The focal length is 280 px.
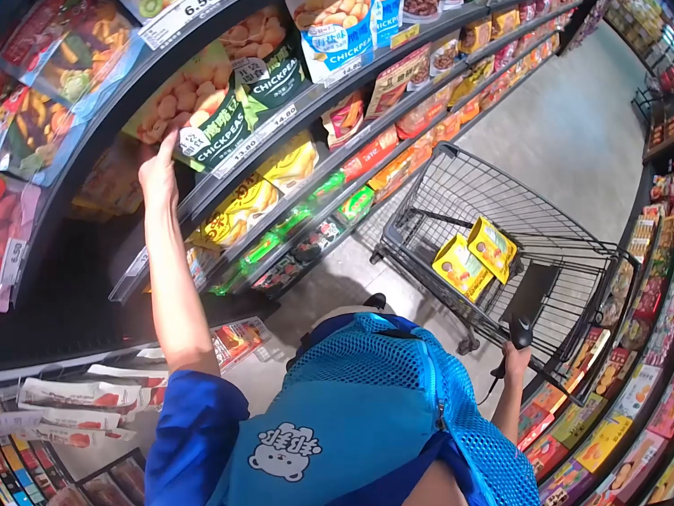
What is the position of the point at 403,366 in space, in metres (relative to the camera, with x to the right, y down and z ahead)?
(0.081, 0.137, 0.307)

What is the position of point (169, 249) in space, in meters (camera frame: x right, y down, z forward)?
(-0.232, -0.004, 0.331)

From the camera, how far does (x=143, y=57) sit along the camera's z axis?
0.177m

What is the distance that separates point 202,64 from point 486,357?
1659 millimetres

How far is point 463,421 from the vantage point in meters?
0.230

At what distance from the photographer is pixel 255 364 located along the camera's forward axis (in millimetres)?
1356

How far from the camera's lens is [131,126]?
25.8 cm

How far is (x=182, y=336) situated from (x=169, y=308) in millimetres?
43

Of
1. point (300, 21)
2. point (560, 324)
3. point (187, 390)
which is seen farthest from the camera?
point (560, 324)

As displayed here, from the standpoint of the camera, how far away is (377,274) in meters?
1.414

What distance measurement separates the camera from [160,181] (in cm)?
31.1

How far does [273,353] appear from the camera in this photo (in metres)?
1.439

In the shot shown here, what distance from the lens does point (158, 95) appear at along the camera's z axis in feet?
0.850

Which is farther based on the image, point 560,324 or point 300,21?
point 560,324

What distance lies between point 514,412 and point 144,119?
805 mm

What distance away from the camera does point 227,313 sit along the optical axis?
3.808 ft

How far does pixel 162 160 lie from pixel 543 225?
1033 millimetres

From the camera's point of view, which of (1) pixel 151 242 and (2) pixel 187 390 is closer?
(2) pixel 187 390

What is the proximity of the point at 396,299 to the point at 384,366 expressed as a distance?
3.672 feet

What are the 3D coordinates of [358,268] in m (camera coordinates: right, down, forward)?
(0.110, 0.079, 1.428)

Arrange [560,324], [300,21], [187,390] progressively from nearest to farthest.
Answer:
[187,390] < [300,21] < [560,324]

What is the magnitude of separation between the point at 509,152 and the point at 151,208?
181.0 cm
